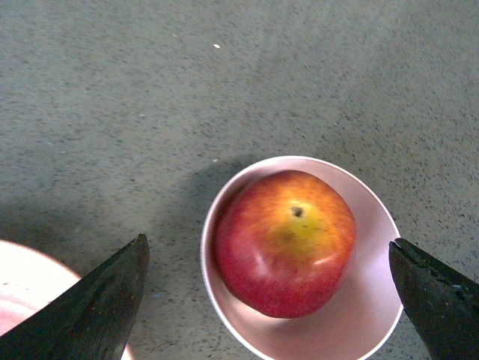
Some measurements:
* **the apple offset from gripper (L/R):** Right by 13 mm
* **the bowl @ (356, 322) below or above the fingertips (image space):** Below
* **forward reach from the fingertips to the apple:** 33 mm
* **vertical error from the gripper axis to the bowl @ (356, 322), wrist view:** Down by 75 mm
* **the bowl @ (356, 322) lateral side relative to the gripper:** Right
